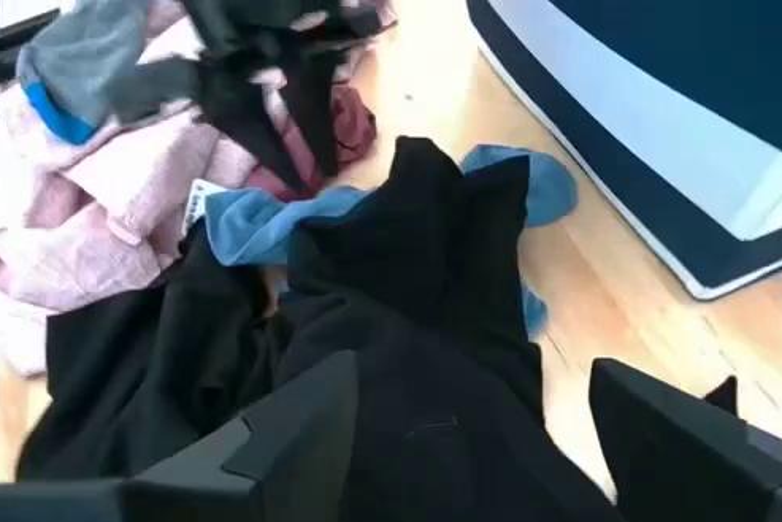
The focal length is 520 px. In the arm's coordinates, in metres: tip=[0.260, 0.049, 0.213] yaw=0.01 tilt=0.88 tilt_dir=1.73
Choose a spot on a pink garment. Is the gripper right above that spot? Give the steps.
Pink garment: at (83, 246)
Where the gripper would land: (509, 493)
Offset right in the image ~ -0.294 m
Offset up in the image ~ 0.170 m
Image right, in the arm's axes = (cos(yaw), sin(yaw)) = (cos(0.01), sin(0.01)) = (1.000, 0.010)
Image up, in the arm's axes = (-sin(yaw), cos(yaw)) = (-0.010, 1.000)
Move = offset right * image right + offset up * image up = -0.294 * (1.000, 0.010) + 0.170 * (-0.010, 1.000) = (-0.296, 0.167) m
Target = tip + move = (0.260, 0.049) + (-0.296, 0.167) = (-0.036, 0.216) m
Length of the move = sqrt((-0.296)**2 + 0.167**2) = 0.340 m
Lined up (within 0.02 m)? 0.340 >= 0.02, so no
